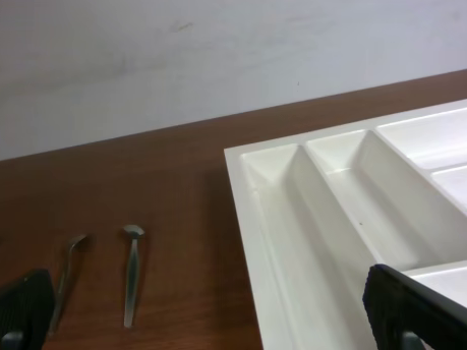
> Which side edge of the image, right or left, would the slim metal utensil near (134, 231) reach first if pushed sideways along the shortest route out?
left
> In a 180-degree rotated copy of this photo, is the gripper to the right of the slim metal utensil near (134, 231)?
no
